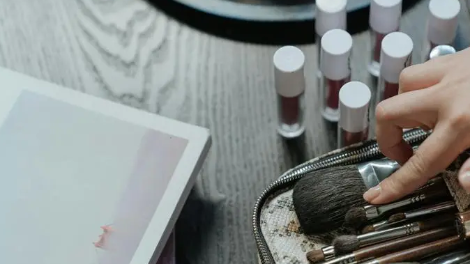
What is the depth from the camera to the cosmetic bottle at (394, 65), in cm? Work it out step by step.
Opposite edges: (398, 31), (393, 96)
Physical span across the view ≈ 5.0 cm
Apparent span = √((398 − 393)² + (96 − 31)²) = 65 px
Focal length ≈ 660 px
Depth = focal length × physical span ÷ apparent span = 660 × 5.0 ÷ 65 = 50.8 cm
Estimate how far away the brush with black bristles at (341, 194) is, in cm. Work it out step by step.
Opposite edges: (292, 193), (399, 167)
Physical span across the view ≈ 7.6 cm
Apparent span = √((399 − 292)² + (193 − 167)²) = 110 px
Depth = focal length × physical span ÷ apparent span = 660 × 7.6 ÷ 110 = 45.6 cm
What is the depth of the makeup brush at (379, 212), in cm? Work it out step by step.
Opposite edges: (344, 223), (445, 184)
Physical span across the view ≈ 7.6 cm
Apparent span = √((445 − 344)² + (223 − 184)²) = 108 px
Depth = focal length × physical span ÷ apparent span = 660 × 7.6 ÷ 108 = 46.4 cm
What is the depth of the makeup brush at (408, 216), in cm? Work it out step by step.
Opposite edges: (361, 229), (454, 203)
Physical span across the view ≈ 6.7 cm
Apparent span = √((454 − 361)² + (229 − 203)²) = 97 px
Depth = focal length × physical span ÷ apparent span = 660 × 6.7 ÷ 97 = 45.6 cm
